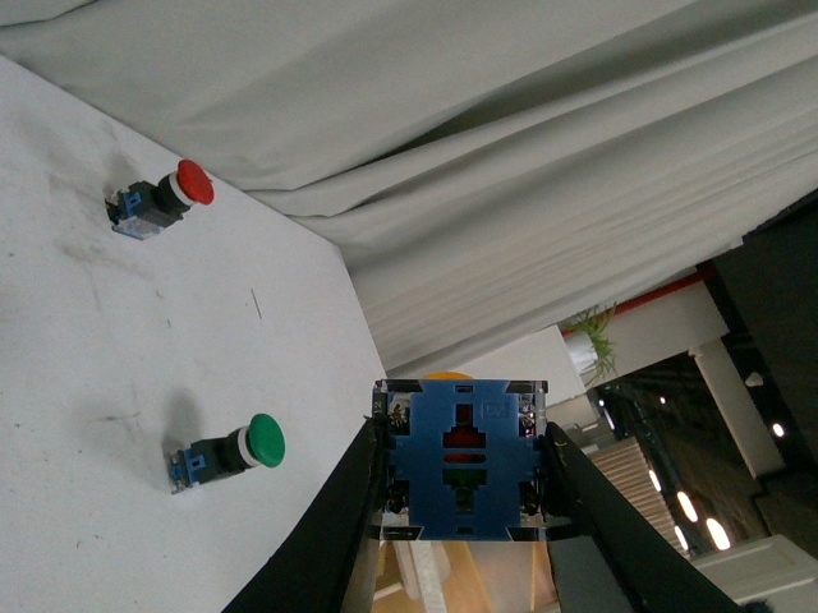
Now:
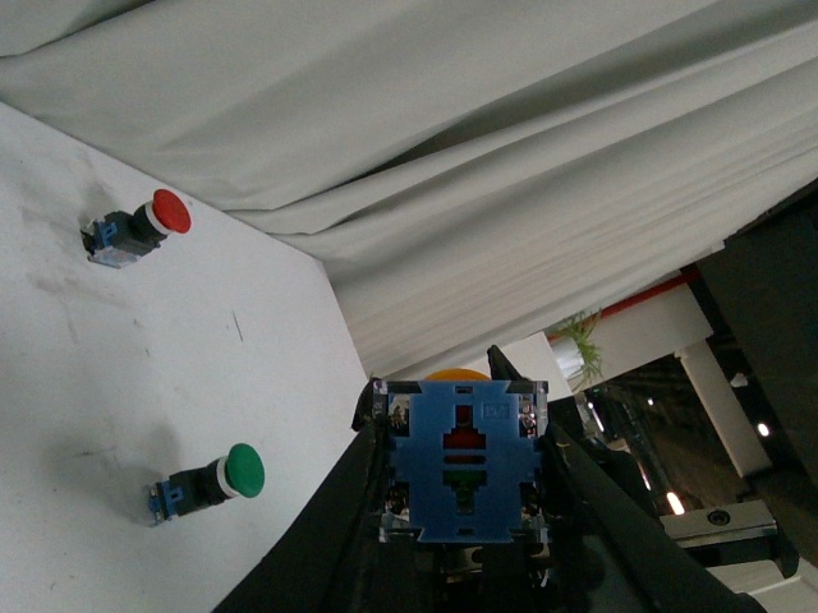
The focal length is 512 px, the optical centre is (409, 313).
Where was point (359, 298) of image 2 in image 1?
[375, 283]
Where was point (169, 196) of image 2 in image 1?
[193, 166]
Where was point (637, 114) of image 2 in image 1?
[662, 97]
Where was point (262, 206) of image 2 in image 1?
[282, 185]
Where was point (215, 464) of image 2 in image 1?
[236, 433]
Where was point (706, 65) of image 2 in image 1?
[735, 46]
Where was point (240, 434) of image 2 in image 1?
[260, 407]
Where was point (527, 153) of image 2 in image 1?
[548, 137]
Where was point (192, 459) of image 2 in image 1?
[213, 428]
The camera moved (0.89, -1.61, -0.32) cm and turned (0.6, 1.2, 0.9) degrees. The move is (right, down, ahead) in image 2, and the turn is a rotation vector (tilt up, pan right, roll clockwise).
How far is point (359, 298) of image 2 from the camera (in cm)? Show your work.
Same point in image 1: (375, 283)
Lens distortion: small
Corrected for the turn = (375, 283) rotated by (-0.6, -1.2, -0.9) degrees = (364, 289)
Shift in y = 289 - 298 = -9 px, too small to triangulate
Estimated depth: about 98.9 cm
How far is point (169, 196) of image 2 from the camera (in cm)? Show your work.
Same point in image 1: (193, 166)
Lens distortion: small
Corrected for the turn = (193, 166) rotated by (-0.6, -1.2, -0.9) degrees = (179, 174)
Shift in y = 174 - 196 = -22 px
Pixels from centre = 174 - 313 = -139 px
Depth = (focal length * move down - pixels from centre * move ahead) / shift = (512 * (-1.61) - (-139) * (-0.32)) / (-22) = (-824.32 - 44.48) / (-22) = -868.8 / (-22) = 39.5 cm
